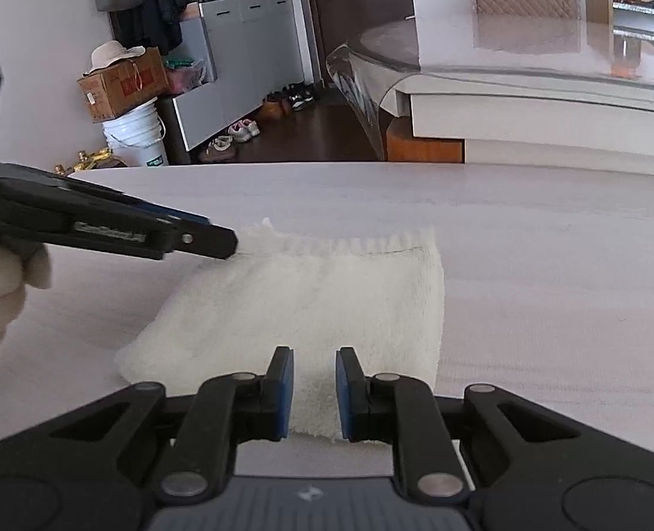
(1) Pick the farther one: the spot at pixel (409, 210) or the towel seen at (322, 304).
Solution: spot at pixel (409, 210)
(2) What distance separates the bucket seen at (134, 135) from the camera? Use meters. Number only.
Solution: 1.934
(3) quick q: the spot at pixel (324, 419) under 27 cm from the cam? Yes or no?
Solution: Yes
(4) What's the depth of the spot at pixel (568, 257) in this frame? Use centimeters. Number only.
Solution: 24.7
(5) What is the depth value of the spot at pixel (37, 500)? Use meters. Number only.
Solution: 0.044
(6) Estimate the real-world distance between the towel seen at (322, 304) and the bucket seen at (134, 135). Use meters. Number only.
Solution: 2.066
